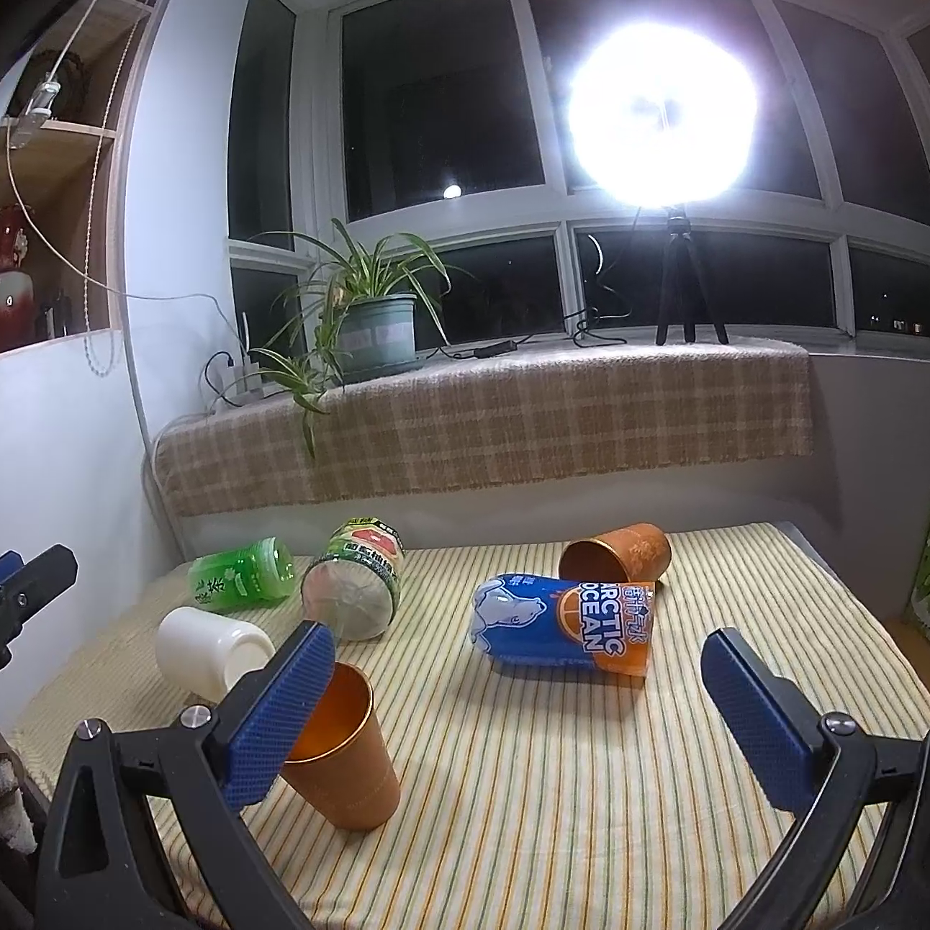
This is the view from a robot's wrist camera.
1. Does the toppled Arctic Ocean cup located at (x=561, y=628) measure less than 29 millimetres from side to side? Answer yes or no.
no
2. Which has the larger depth value, the striped worktop located at (x=547, y=785) or the toppled Arctic Ocean cup located at (x=561, y=628)?
toppled Arctic Ocean cup
3. How far is the striped worktop located at (x=547, y=785) from the toppled Arctic Ocean cup located at (x=561, y=628)? Give it in millimeters. A rough figure will do.
102
